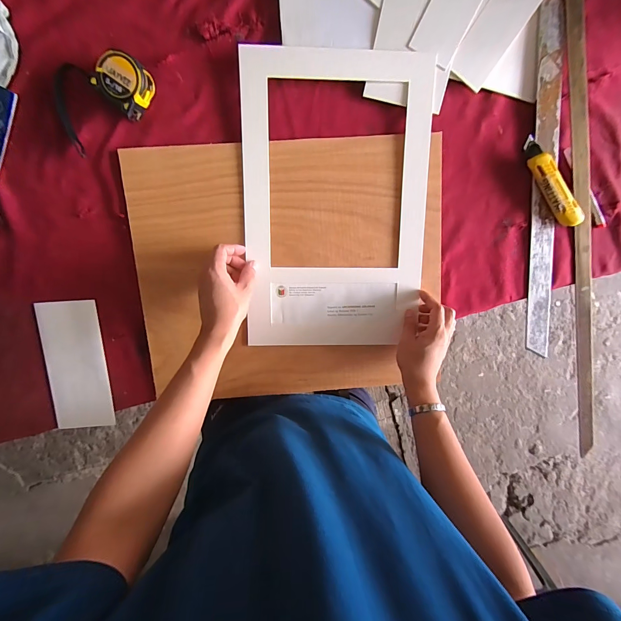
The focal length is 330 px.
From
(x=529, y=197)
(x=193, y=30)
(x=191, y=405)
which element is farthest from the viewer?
(x=529, y=197)

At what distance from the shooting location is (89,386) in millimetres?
538

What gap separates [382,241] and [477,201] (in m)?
0.166

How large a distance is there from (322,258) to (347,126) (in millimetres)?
201

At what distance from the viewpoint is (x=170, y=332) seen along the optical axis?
52.6 centimetres

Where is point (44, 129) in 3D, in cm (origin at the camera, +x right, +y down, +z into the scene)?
(-39.0, -26.6, 47.7)

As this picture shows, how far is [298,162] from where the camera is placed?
0.491 metres

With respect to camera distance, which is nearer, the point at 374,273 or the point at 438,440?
the point at 438,440

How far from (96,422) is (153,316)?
0.689 ft

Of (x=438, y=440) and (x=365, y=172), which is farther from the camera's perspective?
(x=365, y=172)

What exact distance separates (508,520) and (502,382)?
26.54 inches

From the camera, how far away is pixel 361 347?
1.802 ft

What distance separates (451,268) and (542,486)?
1.593 m

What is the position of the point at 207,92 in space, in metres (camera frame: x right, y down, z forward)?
(-0.147, -0.312, 0.465)

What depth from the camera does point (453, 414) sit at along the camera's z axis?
1429 millimetres

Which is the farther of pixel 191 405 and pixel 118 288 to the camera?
pixel 118 288

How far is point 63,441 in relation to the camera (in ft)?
4.409

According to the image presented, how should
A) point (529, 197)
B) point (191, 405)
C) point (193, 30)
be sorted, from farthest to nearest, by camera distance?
point (529, 197) → point (193, 30) → point (191, 405)

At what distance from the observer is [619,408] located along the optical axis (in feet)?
4.794

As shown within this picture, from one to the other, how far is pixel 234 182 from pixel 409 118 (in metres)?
0.277

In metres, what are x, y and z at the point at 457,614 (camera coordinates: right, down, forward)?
(0.099, 0.206, 0.220)

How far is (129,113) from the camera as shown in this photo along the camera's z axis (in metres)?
0.446

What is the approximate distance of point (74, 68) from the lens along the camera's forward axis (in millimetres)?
448
